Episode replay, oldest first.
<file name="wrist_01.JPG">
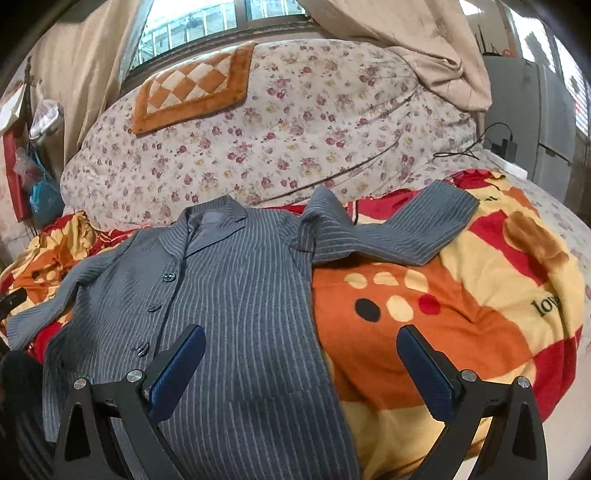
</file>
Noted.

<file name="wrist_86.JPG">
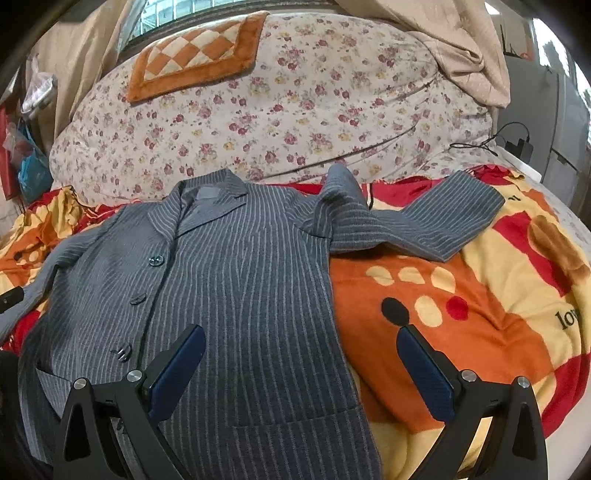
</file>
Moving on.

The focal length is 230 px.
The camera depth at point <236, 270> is 240 millimetres.
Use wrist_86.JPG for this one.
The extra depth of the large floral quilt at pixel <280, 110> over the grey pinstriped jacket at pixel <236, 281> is 234 millimetres.
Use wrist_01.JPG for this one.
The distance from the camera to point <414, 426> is 134 millimetres.
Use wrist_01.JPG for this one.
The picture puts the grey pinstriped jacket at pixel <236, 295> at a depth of 270 millimetres.
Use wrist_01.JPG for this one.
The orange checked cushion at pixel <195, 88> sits 472 millimetres from the camera.
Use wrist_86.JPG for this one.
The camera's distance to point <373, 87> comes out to 436 millimetres.
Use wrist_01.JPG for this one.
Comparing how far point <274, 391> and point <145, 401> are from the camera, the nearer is point <145, 401>.
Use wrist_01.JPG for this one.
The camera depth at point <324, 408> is 158 millimetres.
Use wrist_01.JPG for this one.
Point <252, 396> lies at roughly 174 millimetres from the camera.
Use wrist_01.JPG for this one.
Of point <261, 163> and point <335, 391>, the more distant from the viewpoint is point <261, 163>.
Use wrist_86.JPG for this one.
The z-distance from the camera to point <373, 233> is 217 millimetres.
